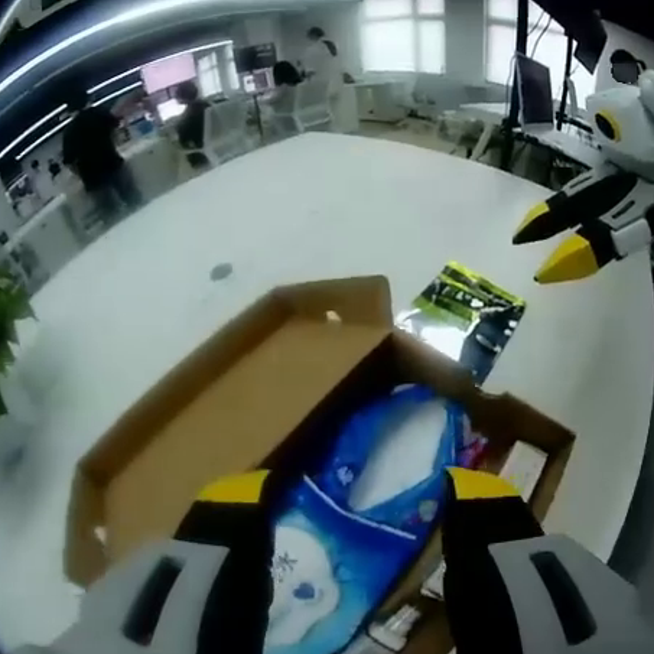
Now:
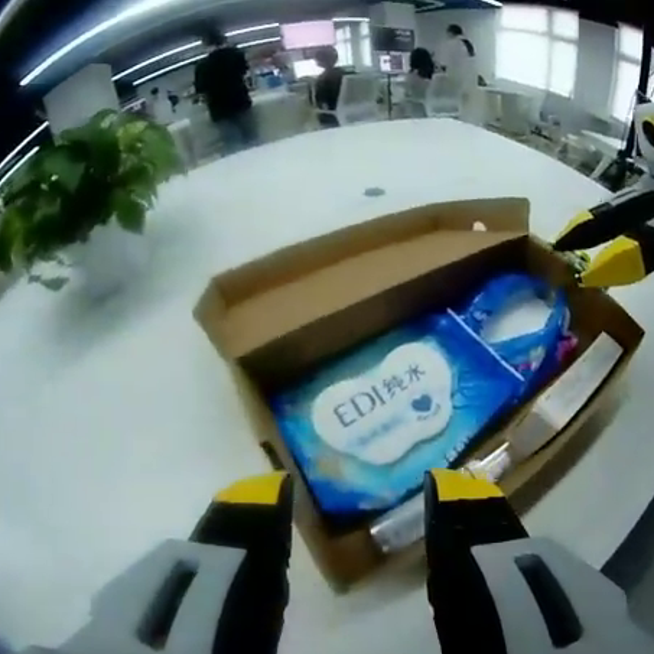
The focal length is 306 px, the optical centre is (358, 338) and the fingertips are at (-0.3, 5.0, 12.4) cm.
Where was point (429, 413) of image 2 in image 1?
[314, 600]
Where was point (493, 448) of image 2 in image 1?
[397, 604]
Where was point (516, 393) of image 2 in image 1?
[409, 552]
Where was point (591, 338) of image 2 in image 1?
[505, 445]
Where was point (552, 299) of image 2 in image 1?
[441, 416]
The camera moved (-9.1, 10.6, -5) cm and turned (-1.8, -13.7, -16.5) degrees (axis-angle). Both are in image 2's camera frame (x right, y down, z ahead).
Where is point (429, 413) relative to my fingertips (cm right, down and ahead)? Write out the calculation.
In image 1: (314, 600)
Lens distortion: too large to triangulate
Estimated depth ≈ 21.1 cm
Right of the camera ≈ 5.1 cm
Down from the camera ≈ 5.4 cm
Offset = (right, down, depth) - fingertips = (5.1, 5.4, 21.1) - (-0.3, 5.0, 12.4) = (5.4, 0.4, 8.7) cm
Between the fingers? no
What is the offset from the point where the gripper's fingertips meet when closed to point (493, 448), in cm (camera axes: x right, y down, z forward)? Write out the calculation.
In image 1: (397, 604)
Lens distortion: too large to triangulate
Estimated depth ≈ 20.6 cm
Right of the camera ≈ 10.2 cm
Down from the camera ≈ 8.3 cm
Offset = (right, down, depth) - fingertips = (10.2, 8.3, 20.6) - (-0.3, 5.0, 12.4) = (10.5, 3.3, 8.2) cm
Between the fingers? no
